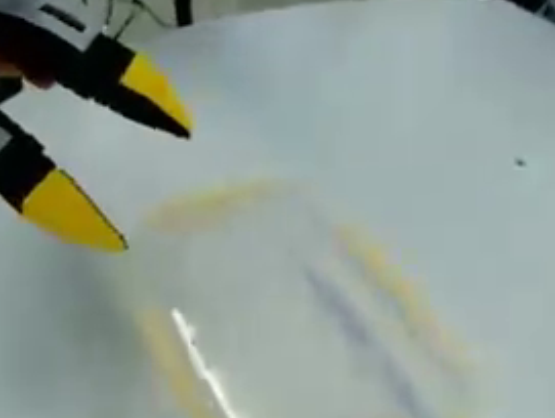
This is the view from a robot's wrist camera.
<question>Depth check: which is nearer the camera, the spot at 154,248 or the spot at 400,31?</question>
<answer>Of the spot at 154,248 and the spot at 400,31, the camera is closer to the spot at 154,248.</answer>
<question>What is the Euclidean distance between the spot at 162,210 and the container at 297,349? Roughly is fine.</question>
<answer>The spot at 162,210 and the container at 297,349 are 16cm apart.</answer>
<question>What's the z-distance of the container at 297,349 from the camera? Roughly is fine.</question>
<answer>Seen from the camera, the container at 297,349 lies at a depth of 25cm.</answer>
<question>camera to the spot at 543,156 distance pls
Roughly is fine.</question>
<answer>The spot at 543,156 lies at roughly 39cm from the camera.</answer>
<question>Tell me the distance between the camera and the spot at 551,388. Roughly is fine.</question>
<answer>The z-distance from the camera to the spot at 551,388 is 22cm.</answer>
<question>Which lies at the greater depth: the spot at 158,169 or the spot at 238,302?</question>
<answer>Comparing the spot at 158,169 with the spot at 238,302, the object at greater depth is the spot at 158,169.</answer>
